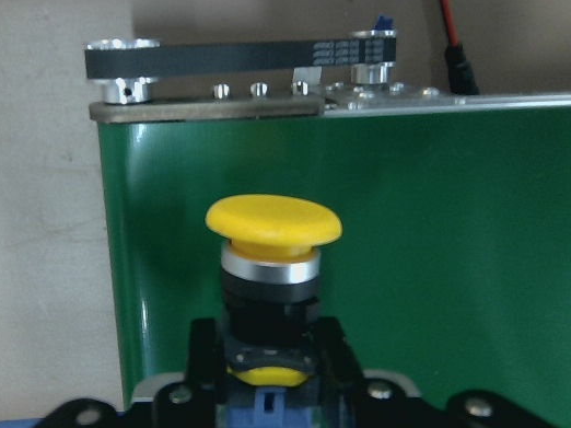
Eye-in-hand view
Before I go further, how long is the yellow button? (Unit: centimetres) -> Approximately 3.8 cm
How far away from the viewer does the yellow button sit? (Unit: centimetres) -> Approximately 14.0 cm
